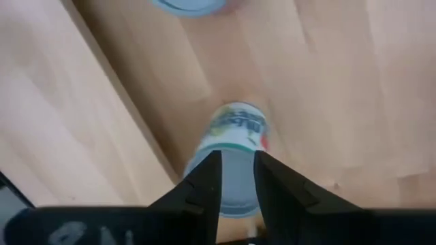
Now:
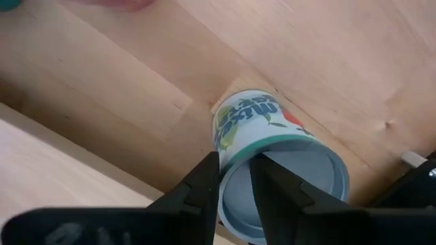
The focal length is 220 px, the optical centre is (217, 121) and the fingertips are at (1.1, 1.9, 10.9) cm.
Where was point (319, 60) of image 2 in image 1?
[311, 114]
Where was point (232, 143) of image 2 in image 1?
[220, 135]
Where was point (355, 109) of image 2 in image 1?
[320, 162]
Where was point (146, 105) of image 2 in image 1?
[178, 79]
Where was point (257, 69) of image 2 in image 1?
[267, 93]
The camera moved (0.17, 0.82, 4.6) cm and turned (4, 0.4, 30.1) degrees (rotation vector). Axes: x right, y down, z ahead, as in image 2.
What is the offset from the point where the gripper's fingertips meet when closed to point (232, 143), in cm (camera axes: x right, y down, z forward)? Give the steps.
Match in image 1: (220, 135)
Lens distortion: small
Without the rotation = (220, 135) rotated by (-4, -0.4, -30.1) degrees = (229, 147)
Shift in y = 147 - 143 = 4 px, too small to triangulate
Depth by eye ~ 10.1 cm
Right of the camera = (x - centre x) * depth / focal length = (232 - 217) * 10.1 / 220 = 0.7 cm
Down from the camera = (y - centre y) * depth / focal length = (143 - 121) * 10.1 / 220 = 1.0 cm
From the fingertips = (right, down, depth) - fingertips = (0.7, 1.0, 10.1) - (1.1, 1.9, 10.9) = (-0.4, -0.9, -0.8) cm
Would closing now pinch that exact spot? maybe
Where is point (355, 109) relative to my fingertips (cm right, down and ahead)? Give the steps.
Match in image 1: (320, 162)
Lens distortion: small
Without the rotation = (320, 162) rotated by (-4, -0.4, -30.1) degrees = (329, 120)
Shift in x = 329 - 355 = -26 px
Pixels from centre = 329 - 217 = 112 px
Depth = (focal length * move right - pixels from centre * move ahead) / shift = (220 * 0.17 - 112 * 4.6) / (-26) = (37.4 - 515.2) / (-26) = -477.8 / (-26) = 18.4 cm
Right of the camera ~ 11.8 cm
Down from the camera ~ -1.0 cm
From the fingertips = (right, down, depth) - fingertips = (11.8, -1.0, 18.4) - (1.1, 1.9, 10.9) = (10.7, -2.9, 7.5) cm
Would closing now pinch that exact spot? no
